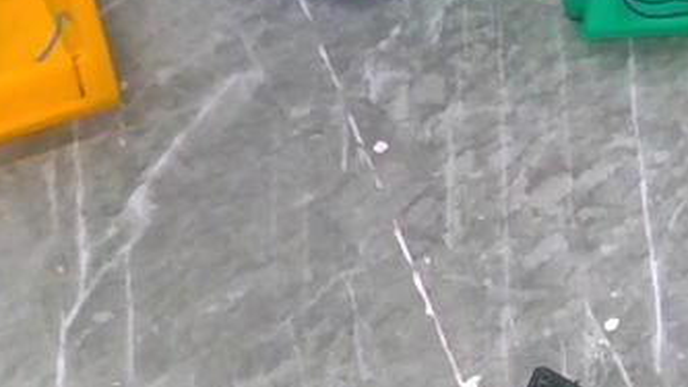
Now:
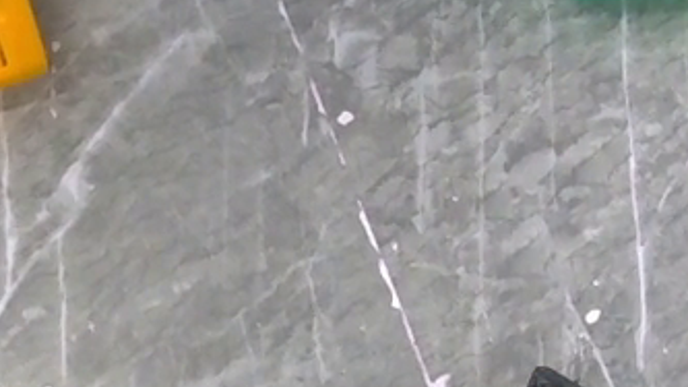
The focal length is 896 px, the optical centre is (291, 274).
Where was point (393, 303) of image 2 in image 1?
[427, 310]
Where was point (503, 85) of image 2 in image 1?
[522, 118]
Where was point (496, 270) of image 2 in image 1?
[521, 281]
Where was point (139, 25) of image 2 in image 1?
[196, 67]
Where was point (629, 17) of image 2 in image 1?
[636, 57]
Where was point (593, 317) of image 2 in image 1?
[612, 325]
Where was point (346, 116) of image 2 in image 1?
[381, 145]
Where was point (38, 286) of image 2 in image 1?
[107, 293]
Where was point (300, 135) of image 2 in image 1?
[340, 162]
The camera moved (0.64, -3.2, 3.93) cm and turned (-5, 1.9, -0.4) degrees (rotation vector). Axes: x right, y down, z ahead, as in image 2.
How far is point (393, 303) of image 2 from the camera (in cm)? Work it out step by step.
In image 1: (427, 310)
Lens distortion: small
Without the rotation = (427, 310) rotated by (5, -1.9, 0.4) degrees = (397, 233)
Parallax in y = 233 - 303 = -70 px
Pixels from centre = 233 - 274 = -41 px
Depth = (focal length * move down - pixels from centre * move ahead) / parallax = (896 * (-3.2) - (-41) * 3.93) / (-70) = (-2867.2 - (-161.13)) / (-70) = -2706.07 / (-70) = 38.7 cm
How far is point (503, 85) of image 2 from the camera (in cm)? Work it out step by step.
In image 1: (522, 118)
Lens distortion: small
Without the rotation = (522, 118) rotated by (5, -1.9, 0.4) degrees = (496, 39)
Parallax in y = 39 - 85 = -46 px
Pixels from centre = 39 - 274 = -235 px
Depth = (focal length * move down - pixels from centre * move ahead) / parallax = (896 * (-3.2) - (-235) * 3.93) / (-46) = (-2867.2 - (-923.55)) / (-46) = -1943.65 / (-46) = 42.3 cm
